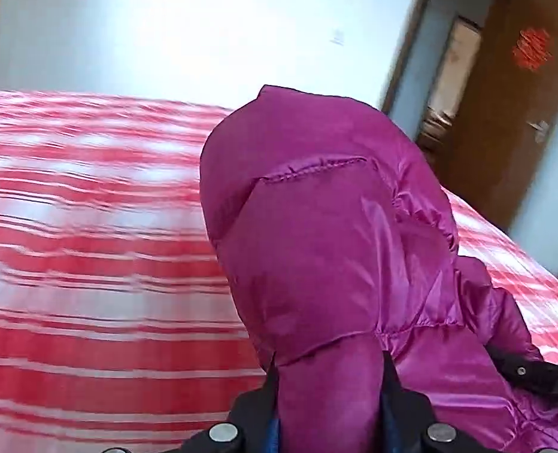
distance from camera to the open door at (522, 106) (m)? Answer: about 2.10 m
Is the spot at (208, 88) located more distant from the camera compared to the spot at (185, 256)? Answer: yes
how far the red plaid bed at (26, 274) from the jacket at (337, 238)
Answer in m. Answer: about 0.37 m
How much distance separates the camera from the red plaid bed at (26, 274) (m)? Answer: about 0.34 m
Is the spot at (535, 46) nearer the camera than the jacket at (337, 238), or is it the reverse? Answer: the jacket at (337, 238)
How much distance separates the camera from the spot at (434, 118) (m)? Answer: about 3.15 m
